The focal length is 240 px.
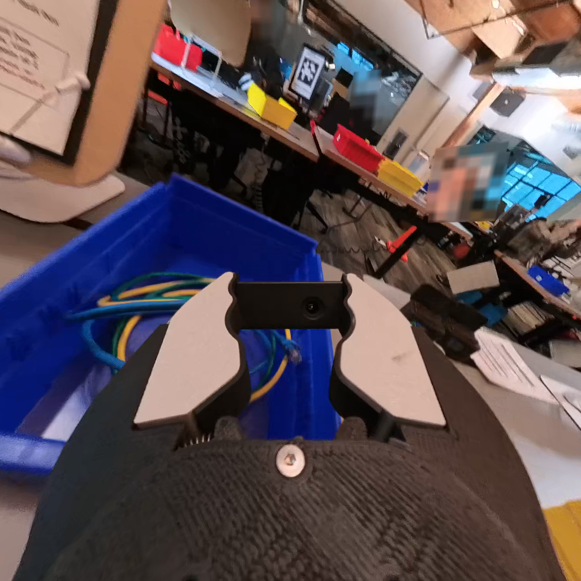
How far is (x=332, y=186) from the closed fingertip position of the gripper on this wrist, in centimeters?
213.0

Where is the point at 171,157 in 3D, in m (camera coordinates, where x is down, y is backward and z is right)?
(-1.165, -2.131, -1.038)

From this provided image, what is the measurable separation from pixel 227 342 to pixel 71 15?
1.020ft

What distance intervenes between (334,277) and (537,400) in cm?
52.5

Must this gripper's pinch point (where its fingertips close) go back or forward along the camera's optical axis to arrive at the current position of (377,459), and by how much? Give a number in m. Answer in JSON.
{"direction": "back", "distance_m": 0.094}

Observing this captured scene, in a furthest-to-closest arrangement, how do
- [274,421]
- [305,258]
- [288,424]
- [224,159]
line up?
[224,159], [305,258], [274,421], [288,424]

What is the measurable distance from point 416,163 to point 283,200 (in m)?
1.071

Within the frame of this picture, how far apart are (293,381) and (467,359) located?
1.521 feet

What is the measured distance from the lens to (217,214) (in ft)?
1.078

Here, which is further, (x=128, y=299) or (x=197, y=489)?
(x=128, y=299)

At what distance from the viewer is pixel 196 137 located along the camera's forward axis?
1639mm

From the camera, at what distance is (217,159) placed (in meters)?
1.737

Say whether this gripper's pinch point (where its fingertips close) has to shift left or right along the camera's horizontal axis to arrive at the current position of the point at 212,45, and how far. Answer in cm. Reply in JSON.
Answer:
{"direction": "left", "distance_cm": 36.5}

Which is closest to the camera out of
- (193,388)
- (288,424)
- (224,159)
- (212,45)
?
(193,388)

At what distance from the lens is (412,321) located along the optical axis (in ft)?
1.461

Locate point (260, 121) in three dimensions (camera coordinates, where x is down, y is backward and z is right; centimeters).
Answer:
(-90.9, -130.8, -16.0)

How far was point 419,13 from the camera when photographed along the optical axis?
4.826 metres

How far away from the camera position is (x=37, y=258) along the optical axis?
0.843ft

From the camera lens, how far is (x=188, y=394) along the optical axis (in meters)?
0.067

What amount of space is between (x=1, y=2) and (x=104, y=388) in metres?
0.324

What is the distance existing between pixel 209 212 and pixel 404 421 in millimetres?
328

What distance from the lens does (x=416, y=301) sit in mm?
467

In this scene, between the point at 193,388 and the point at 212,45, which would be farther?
the point at 212,45

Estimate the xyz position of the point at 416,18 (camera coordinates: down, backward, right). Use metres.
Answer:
(-5.511, -4.935, 2.552)

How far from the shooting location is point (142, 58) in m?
0.218

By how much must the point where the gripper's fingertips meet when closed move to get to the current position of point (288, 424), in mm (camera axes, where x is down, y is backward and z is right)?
(127, -73, -2)

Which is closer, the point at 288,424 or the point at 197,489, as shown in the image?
the point at 197,489
